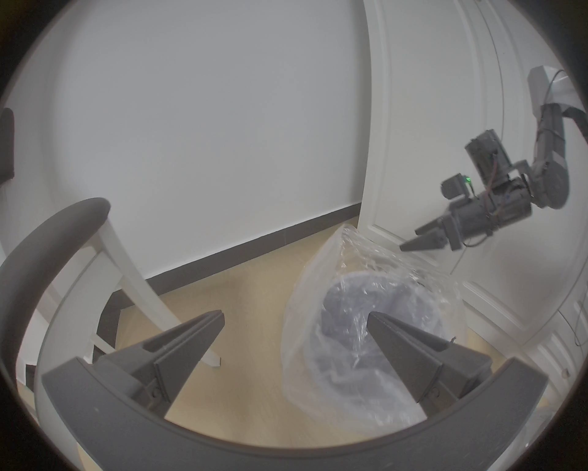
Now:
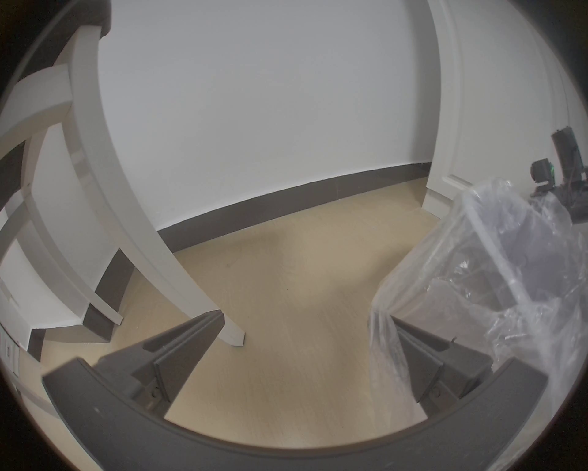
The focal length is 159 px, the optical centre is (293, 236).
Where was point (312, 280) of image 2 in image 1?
[262, 317]
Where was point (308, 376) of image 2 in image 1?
[262, 379]
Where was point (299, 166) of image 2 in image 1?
[252, 225]
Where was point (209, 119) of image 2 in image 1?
[178, 196]
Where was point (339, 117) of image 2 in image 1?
[282, 183]
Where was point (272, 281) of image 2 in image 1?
[235, 320]
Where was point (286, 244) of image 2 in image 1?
[244, 289]
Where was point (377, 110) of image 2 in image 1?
[316, 171]
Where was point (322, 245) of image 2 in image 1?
[271, 289]
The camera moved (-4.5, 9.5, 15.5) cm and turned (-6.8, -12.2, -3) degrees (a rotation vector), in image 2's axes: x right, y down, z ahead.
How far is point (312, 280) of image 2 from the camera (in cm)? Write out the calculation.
In image 1: (262, 317)
Lens distortion: too large to triangulate
Estimated depth: about 32.4 cm
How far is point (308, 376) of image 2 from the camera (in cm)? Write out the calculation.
In image 1: (262, 379)
Lens distortion: too large to triangulate
Estimated depth: about 18.4 cm
